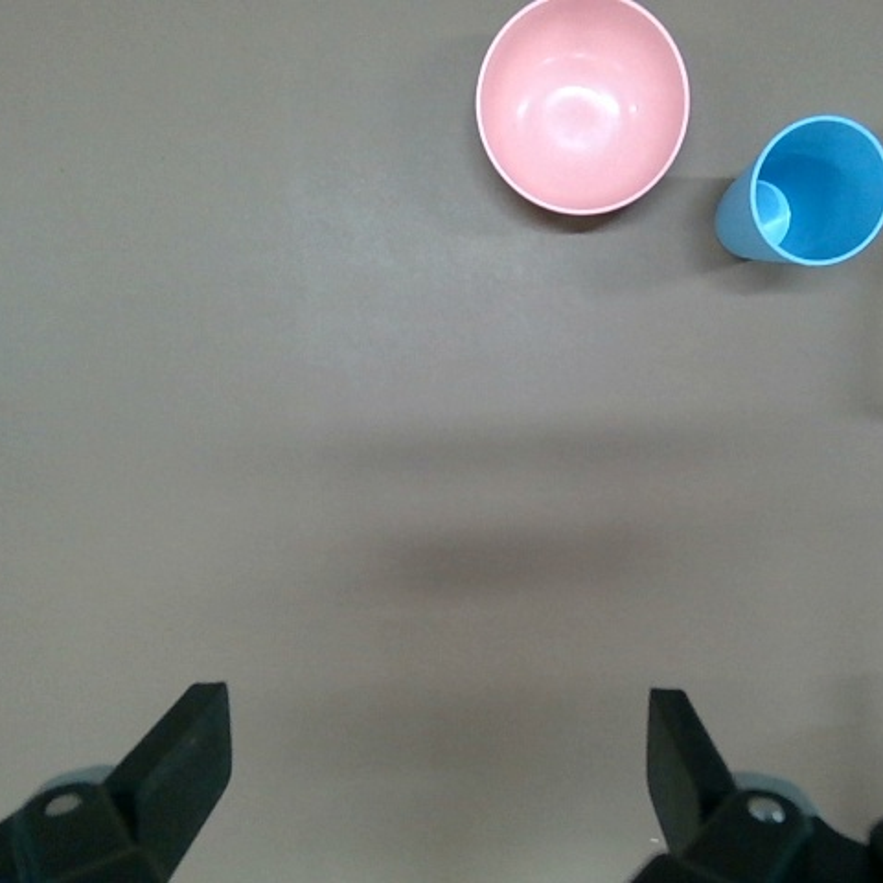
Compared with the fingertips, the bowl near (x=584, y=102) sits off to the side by 3.0 in to the right.
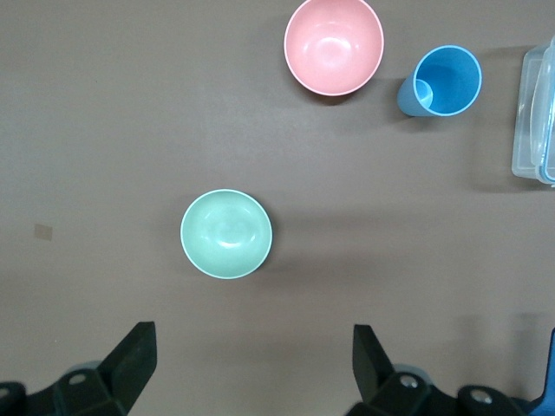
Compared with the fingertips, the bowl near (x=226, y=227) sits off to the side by 2.8 in to the left.
